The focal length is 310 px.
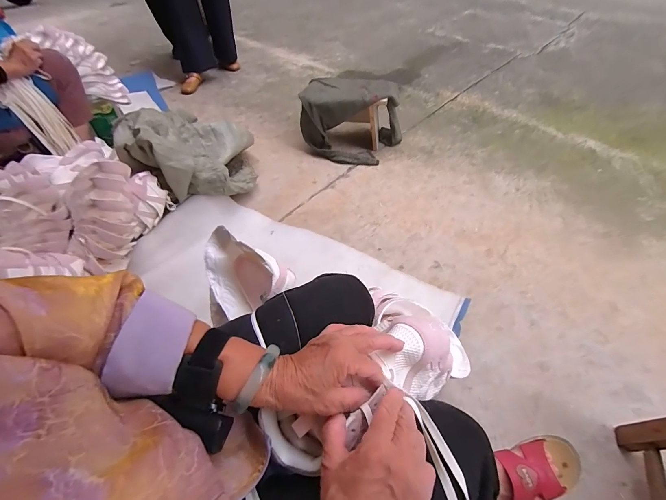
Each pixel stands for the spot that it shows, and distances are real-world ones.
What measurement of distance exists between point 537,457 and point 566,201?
95.9 cm

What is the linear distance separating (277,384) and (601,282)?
1.069 m

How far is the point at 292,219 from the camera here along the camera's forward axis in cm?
114.0

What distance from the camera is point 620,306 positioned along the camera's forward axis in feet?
2.837

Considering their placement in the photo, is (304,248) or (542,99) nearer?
(304,248)

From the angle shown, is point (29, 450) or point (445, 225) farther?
point (445, 225)

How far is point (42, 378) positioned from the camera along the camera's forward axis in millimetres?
189

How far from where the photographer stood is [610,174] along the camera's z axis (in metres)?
1.234

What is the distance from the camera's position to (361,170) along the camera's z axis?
129.7cm

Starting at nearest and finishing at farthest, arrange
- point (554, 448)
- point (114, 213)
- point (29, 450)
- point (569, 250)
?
point (29, 450) < point (554, 448) < point (114, 213) < point (569, 250)

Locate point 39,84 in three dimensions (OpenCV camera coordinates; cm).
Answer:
(-96.2, -54.0, 100.7)

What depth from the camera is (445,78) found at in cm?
185.9

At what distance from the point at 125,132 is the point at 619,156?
1.933m

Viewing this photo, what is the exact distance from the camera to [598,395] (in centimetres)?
72.6

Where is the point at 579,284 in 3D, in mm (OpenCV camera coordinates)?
(733, 104, 917)

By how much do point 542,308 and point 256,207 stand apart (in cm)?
98.6

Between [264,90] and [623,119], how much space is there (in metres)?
1.920

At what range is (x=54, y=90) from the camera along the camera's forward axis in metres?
1.033

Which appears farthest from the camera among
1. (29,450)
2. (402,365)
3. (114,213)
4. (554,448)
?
(114,213)

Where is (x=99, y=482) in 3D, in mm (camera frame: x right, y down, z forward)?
(-137, 136, 181)

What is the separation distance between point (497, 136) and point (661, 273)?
2.692 ft

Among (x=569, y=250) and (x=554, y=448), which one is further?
(x=569, y=250)

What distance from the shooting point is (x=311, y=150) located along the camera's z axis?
4.460 ft
